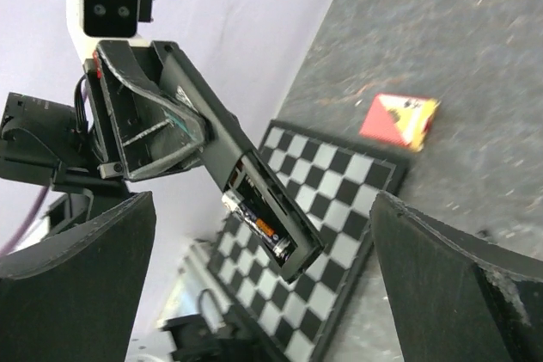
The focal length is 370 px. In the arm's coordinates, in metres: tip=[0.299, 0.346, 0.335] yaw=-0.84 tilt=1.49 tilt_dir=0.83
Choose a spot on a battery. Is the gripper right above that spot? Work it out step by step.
Battery: at (277, 243)
Going straight down, the gripper lands at: (531, 302)
Gap right in the picture ≈ -0.027 m
Gap up in the picture ≈ -0.004 m
Picture right, in the arm's axes = (cos(yaw), sin(yaw)) = (cos(-0.84), sin(-0.84)) = (0.667, -0.745)
Picture up, in the arm's axes = (-sin(yaw), cos(yaw)) = (0.745, 0.667)
Move = gap right · picture right + gap up · picture up = -0.027 · (0.667, -0.745) + (-0.004) · (0.745, 0.667) = (-0.021, 0.017) m
Goal = tip + move = (0.299, 0.346) + (-0.021, 0.017) = (0.278, 0.363) m
Length of the move = √((-0.021)² + 0.017²) = 0.027 m
Lined up (within 0.02 m)? 0.027 ≥ 0.02, so no
